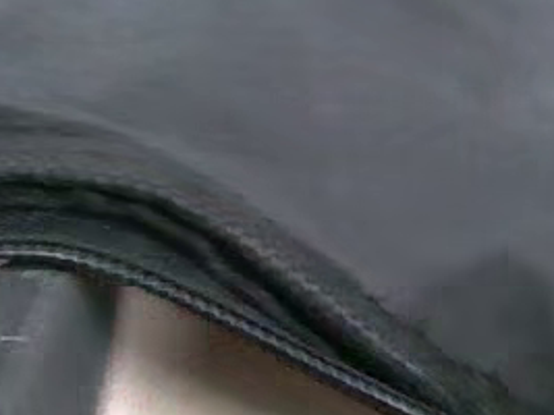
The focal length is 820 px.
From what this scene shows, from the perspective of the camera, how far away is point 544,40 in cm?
14.1

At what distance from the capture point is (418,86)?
132 millimetres

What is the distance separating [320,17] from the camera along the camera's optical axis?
5.35 inches

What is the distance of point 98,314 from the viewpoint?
8.4cm

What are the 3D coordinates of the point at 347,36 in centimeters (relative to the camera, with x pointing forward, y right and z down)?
(13.5, 1.2, -2.8)

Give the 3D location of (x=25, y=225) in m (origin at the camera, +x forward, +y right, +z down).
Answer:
(0.088, -0.027, 0.002)

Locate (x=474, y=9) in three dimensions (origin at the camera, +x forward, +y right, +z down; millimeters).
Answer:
(142, 35, -35)

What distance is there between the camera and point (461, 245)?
11.7 cm

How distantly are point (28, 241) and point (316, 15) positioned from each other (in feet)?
0.23

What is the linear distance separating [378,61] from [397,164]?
0.067 ft

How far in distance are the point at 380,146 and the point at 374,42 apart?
21 millimetres

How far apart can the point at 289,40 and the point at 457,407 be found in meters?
0.06

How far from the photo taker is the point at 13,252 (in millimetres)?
83

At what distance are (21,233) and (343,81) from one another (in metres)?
0.06

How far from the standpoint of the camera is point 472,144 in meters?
0.13

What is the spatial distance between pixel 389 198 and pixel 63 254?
0.05 metres

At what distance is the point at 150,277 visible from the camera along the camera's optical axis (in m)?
0.09

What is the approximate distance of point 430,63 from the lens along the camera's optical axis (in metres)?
0.14

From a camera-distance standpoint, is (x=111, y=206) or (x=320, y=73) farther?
(x=320, y=73)

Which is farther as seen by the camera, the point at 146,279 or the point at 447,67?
the point at 447,67
